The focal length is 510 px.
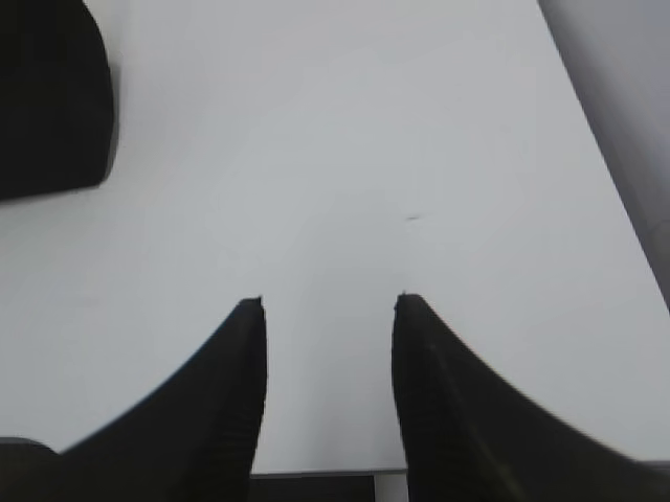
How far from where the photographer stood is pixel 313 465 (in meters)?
0.298

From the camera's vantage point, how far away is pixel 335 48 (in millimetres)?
489

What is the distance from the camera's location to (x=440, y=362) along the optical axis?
88 mm

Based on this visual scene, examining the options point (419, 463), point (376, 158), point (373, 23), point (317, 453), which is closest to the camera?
point (419, 463)

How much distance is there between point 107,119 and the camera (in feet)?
1.397

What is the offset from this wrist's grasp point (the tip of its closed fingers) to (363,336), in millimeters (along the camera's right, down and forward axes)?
(19, 44, 219)

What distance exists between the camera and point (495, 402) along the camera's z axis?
0.077 m

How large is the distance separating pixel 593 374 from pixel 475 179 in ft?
0.542

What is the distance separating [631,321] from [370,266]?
181 mm

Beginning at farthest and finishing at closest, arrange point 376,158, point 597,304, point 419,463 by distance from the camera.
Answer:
point 376,158 → point 597,304 → point 419,463

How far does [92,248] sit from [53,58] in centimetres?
14.0

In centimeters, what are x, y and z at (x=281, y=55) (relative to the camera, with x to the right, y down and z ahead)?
(-5.3, -16.5, 48.3)

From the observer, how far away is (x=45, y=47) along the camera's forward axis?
36.5 cm

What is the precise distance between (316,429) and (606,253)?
0.802ft

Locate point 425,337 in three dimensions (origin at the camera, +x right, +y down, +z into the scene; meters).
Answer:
(0.017, 0.020, 0.097)

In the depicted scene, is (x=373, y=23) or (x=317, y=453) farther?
(x=373, y=23)

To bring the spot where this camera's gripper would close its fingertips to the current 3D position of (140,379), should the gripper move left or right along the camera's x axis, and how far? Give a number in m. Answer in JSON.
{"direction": "left", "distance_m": 0.121}

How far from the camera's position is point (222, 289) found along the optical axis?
35.5 centimetres

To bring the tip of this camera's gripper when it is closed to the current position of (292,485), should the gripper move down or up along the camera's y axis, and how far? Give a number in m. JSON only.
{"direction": "down", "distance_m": 0.119}

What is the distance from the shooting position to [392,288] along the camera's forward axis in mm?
359

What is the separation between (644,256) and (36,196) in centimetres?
45.6

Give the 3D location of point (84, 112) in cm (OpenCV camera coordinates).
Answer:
(-19.3, -9.1, 39.6)

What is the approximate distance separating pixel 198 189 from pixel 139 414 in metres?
0.339

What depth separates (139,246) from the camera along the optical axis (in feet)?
1.216

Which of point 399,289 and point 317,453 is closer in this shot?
point 317,453

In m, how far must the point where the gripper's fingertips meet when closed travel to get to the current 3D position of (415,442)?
0.030
